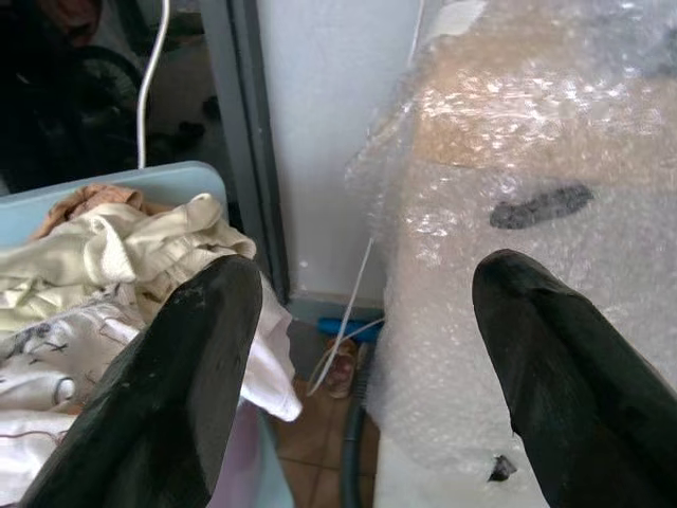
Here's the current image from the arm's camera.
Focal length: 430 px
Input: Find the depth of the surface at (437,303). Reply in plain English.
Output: The distance from the camera to the surface at (437,303) is 287 millimetres.
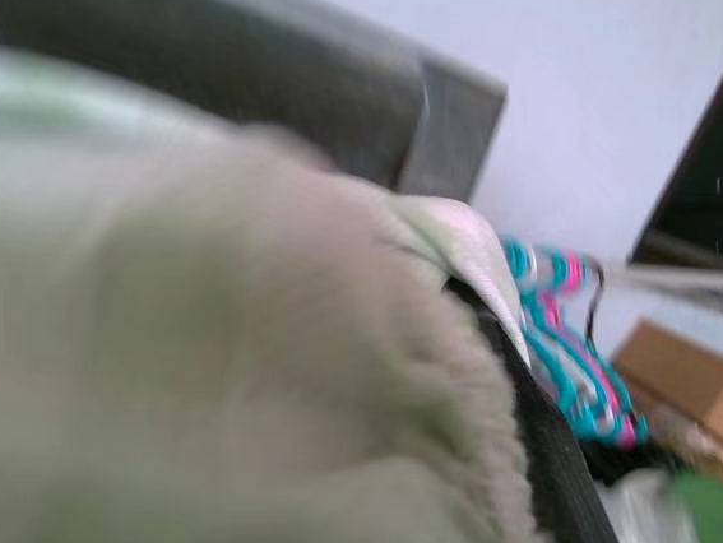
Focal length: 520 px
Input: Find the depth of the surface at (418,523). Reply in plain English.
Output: The distance from the camera to the surface at (418,523) is 70 millimetres.
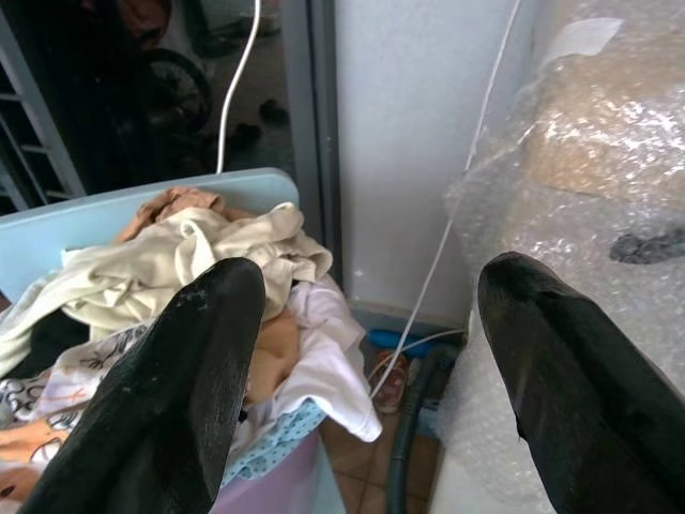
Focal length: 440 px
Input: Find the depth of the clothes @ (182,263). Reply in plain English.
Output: The distance from the camera to the clothes @ (182,263) is 354 millimetres.
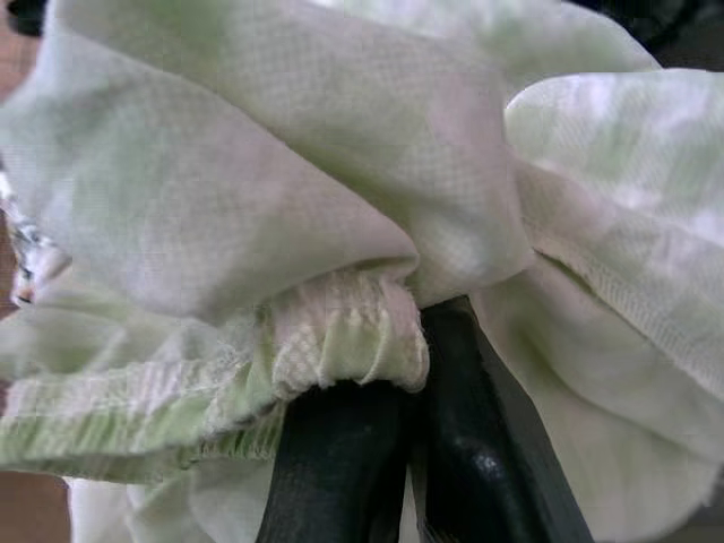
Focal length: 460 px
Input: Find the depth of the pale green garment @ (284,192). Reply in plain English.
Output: The distance from the camera to the pale green garment @ (284,192) is 57 millimetres.
